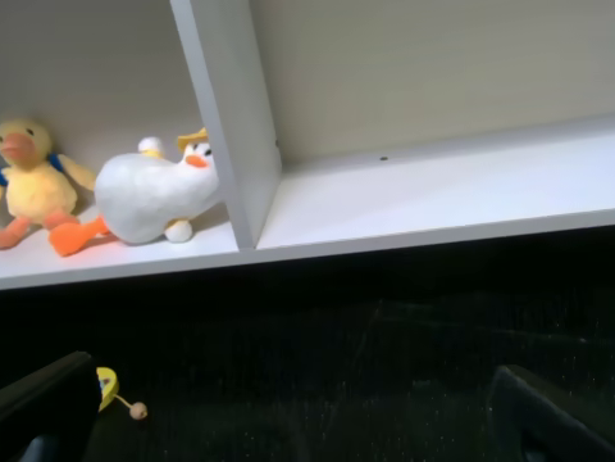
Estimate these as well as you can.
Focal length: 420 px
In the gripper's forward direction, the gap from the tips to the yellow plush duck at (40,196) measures 12.3 in.
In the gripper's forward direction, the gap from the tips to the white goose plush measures 9.3 in.
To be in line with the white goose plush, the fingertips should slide 4.7 in to the left.
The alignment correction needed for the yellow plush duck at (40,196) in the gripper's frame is 10.6 in to the left and 3.7 in down.
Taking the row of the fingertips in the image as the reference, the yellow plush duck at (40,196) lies above it.
